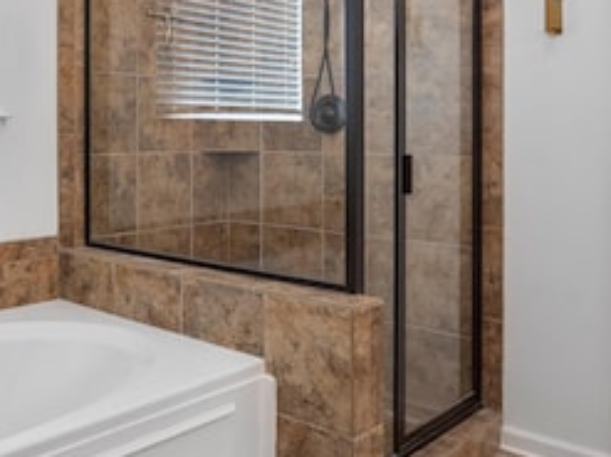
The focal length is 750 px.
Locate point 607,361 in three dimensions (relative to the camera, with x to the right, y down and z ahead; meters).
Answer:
(0.98, 0.42, 2.82)

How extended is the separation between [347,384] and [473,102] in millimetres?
1273

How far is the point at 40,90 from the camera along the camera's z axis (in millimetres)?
2778

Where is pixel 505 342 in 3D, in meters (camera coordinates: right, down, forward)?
(0.71, 0.40, 3.01)

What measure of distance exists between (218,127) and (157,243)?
0.51 metres

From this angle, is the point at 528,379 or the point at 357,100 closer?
the point at 357,100

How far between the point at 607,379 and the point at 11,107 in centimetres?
231

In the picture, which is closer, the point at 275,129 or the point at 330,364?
the point at 330,364

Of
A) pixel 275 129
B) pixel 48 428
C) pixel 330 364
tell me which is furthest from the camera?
pixel 275 129

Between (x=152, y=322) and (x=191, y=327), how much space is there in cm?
20

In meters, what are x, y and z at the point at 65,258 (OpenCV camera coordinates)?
(-0.96, 0.12, 2.90)

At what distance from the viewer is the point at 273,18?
8.27ft

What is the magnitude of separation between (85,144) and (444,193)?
55.7 inches

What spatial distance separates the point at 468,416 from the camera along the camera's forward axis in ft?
9.75

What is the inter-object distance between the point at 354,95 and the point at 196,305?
86 cm

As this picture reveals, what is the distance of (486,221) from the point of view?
2992mm

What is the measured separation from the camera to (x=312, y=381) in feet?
7.38

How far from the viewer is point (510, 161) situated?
2916 mm

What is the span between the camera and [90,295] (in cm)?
282

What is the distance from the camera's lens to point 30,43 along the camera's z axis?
107 inches

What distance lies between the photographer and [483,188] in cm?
299

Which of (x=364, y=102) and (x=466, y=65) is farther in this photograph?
(x=466, y=65)

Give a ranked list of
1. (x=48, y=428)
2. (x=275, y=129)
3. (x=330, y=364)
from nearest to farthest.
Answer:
1. (x=48, y=428)
2. (x=330, y=364)
3. (x=275, y=129)
